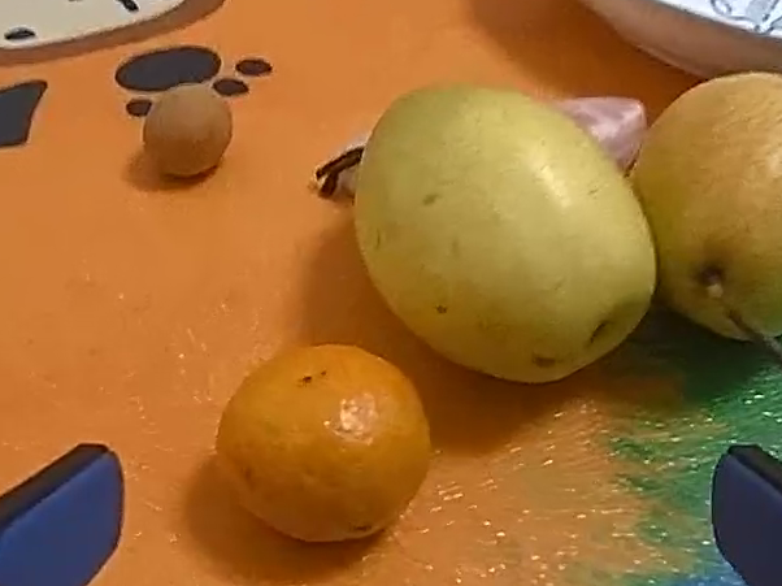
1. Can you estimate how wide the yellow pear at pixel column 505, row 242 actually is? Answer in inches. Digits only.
2.8
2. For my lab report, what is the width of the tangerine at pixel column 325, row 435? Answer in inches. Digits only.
1.5
